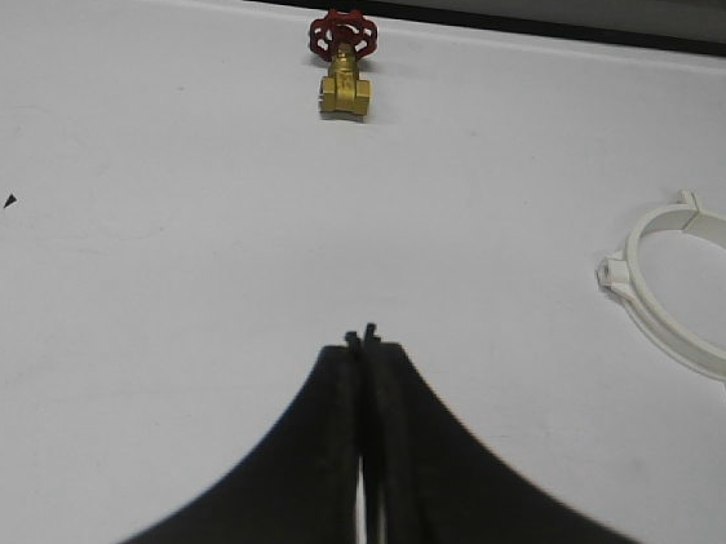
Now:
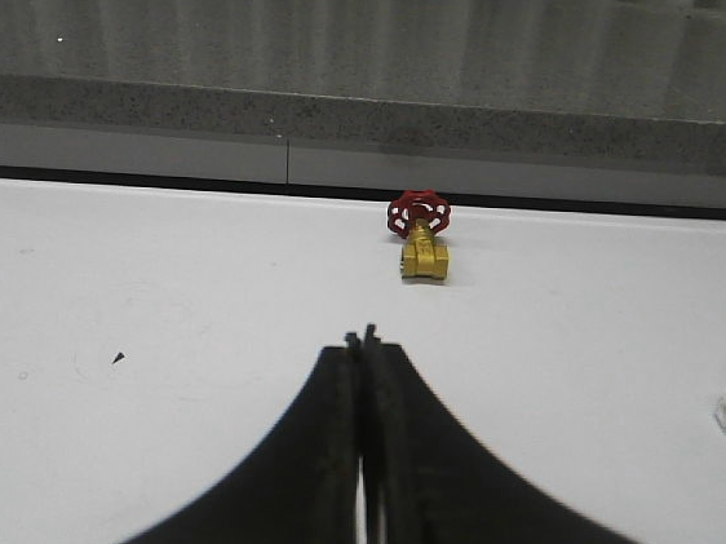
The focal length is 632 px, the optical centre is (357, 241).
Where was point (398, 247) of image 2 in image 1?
[318, 73]
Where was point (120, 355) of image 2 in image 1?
[11, 199]
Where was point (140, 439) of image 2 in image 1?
[39, 295]
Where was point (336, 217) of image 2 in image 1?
[252, 28]
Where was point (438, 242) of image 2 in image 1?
[361, 71]
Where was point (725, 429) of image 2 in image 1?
[602, 287]
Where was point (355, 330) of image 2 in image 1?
[266, 173]
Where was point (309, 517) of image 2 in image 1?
on the gripper
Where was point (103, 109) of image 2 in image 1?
out of view
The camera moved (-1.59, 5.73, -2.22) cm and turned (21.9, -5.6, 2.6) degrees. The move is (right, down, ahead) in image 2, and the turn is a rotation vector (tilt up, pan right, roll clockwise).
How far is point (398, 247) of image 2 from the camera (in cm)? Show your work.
Match in image 1: (318, 73)
Lens distortion: small
With the camera's turn undone = (318, 73) rotated by (-21.9, 5.6, -2.6) degrees = (379, 319)
Parallax in y = 319 - 247 = 72 px
Pixels from centre = 319 - 241 = 78 px
Depth = (focal length × move down - pixels from centre × move ahead) / parallax = (632 × 5.73 - 78 × (-2.22)) / 72 = (3621.36 - (-173.16)) / 72 = 3794.52 / 72 = 52.7 cm
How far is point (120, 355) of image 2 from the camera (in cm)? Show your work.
Match in image 1: (11, 199)
Lens distortion: small
With the camera's turn undone = (11, 199) rotated by (-21.9, 5.6, -2.6) degrees = (76, 459)
Parallax in y = 459 - 355 = 104 px
Pixels from centre = 459 - 241 = 218 px
Depth = (focal length × move down - pixels from centre × move ahead) / parallax = (632 × 5.73 - 218 × (-2.22)) / 104 = (3621.36 - (-483.96)) / 104 = 4105.32 / 104 = 39.5 cm
